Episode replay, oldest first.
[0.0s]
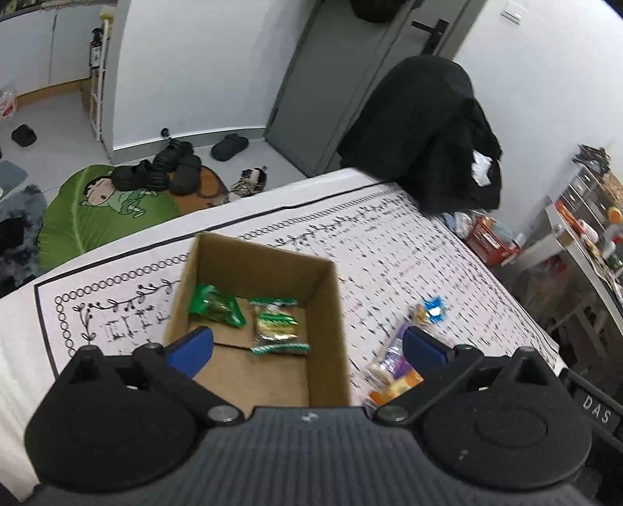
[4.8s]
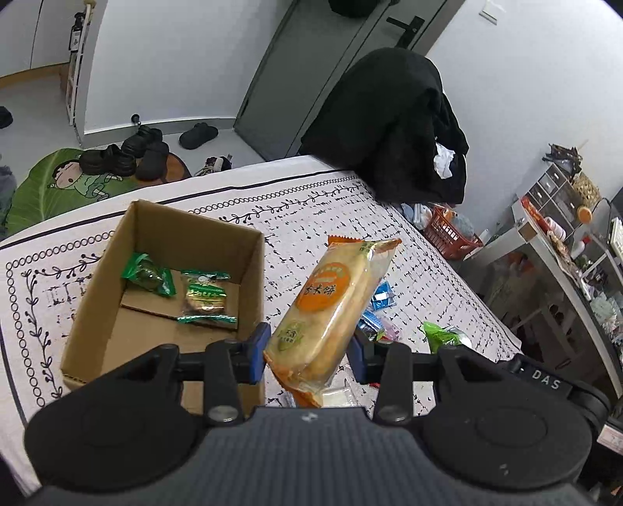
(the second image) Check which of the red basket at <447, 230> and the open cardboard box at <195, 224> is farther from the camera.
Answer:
The red basket
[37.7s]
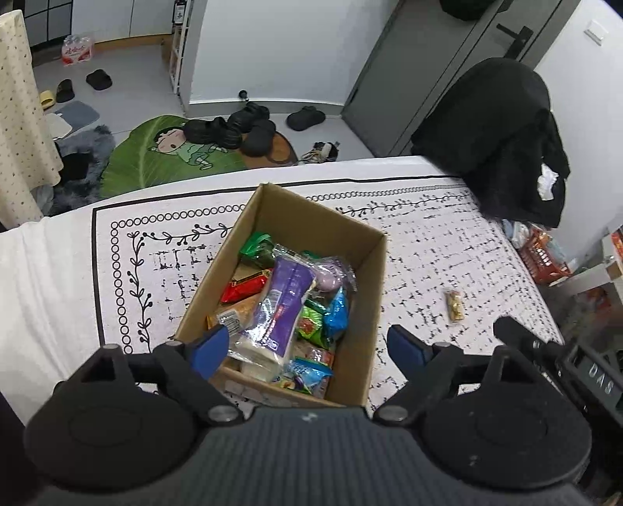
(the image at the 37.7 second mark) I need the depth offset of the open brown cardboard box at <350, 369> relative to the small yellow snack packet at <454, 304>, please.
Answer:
-0.143 metres
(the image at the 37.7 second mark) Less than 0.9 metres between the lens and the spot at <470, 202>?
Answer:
Yes
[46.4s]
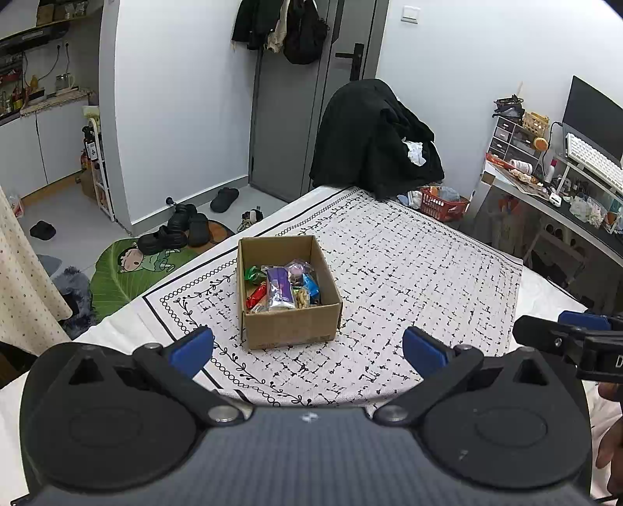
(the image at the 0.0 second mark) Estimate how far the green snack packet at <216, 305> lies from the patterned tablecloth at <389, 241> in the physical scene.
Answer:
0.349 metres
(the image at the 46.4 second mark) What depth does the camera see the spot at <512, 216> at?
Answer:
0.916 metres
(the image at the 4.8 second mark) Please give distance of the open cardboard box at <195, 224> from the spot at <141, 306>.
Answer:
0.107 metres
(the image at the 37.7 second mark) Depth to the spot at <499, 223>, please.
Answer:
0.588 metres
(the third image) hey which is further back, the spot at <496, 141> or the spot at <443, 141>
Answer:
The spot at <443, 141>
